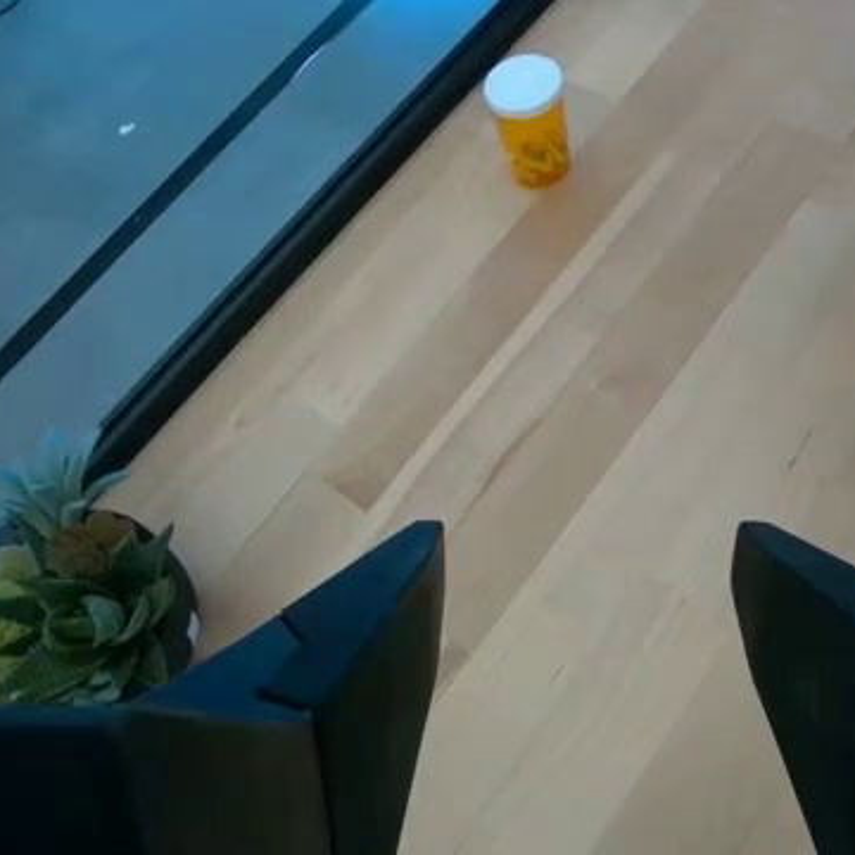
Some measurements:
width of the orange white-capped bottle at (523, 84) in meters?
0.039 meters.
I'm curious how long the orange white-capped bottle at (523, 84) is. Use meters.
0.076 meters.
